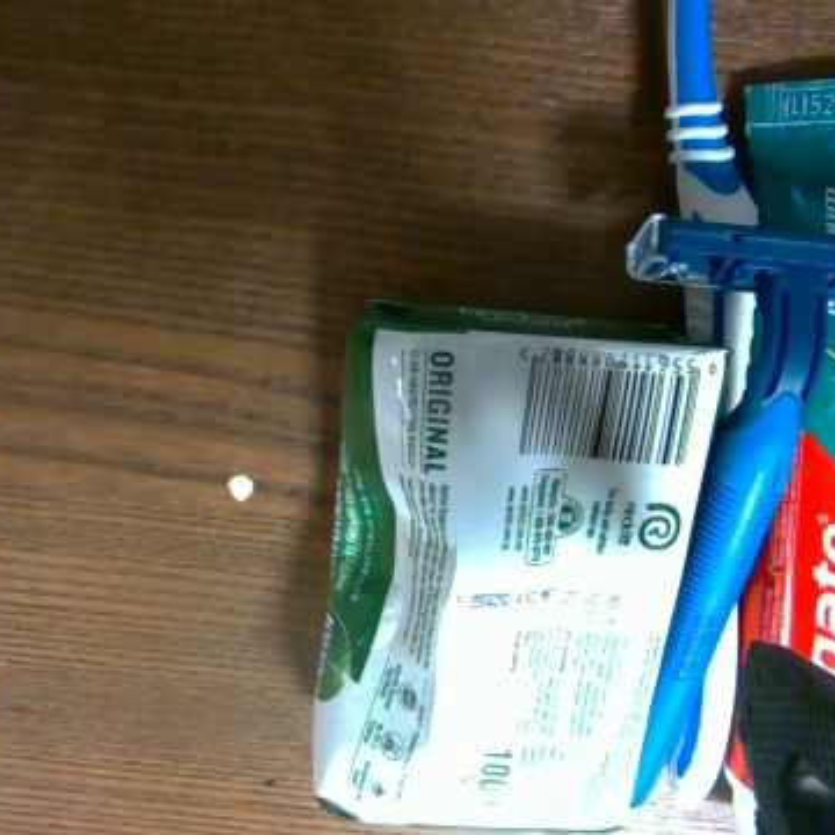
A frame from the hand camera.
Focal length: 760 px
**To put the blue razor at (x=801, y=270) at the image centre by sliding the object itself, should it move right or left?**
left

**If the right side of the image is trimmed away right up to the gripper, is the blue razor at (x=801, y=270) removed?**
yes

